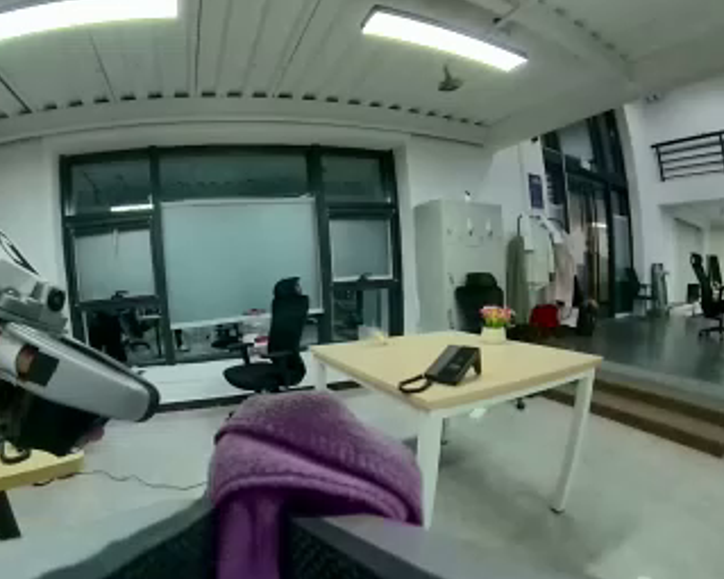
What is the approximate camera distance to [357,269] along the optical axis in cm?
378.9

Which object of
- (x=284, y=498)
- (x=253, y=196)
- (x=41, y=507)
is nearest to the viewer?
(x=284, y=498)

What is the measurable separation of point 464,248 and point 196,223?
8.383 feet

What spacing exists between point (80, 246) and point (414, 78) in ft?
11.037

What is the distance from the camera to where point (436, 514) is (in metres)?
1.464

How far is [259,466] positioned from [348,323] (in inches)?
145.51

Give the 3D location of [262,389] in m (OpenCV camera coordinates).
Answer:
(-0.659, 0.682, 2.219)

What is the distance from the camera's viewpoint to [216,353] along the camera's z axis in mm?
3022

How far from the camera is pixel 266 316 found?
3.104 m

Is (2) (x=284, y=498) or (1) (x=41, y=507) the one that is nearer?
(2) (x=284, y=498)

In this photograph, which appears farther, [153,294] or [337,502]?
[153,294]

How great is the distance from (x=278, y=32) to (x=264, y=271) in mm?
2043

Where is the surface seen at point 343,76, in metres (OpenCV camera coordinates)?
(-0.065, -1.814, 2.816)

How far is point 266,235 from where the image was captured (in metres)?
3.323

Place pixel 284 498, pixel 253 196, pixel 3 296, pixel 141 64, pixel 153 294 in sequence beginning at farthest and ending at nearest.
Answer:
pixel 253 196
pixel 153 294
pixel 141 64
pixel 3 296
pixel 284 498

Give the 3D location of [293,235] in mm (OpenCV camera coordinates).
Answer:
(-664, -559, 3459)

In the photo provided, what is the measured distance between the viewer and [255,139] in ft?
10.463

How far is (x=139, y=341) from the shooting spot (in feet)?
8.842

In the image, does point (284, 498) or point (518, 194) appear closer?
point (284, 498)

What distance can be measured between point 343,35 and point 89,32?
1.691m

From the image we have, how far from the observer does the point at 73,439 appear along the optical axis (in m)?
0.145

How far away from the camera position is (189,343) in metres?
2.929

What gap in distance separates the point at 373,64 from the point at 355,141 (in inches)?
39.80
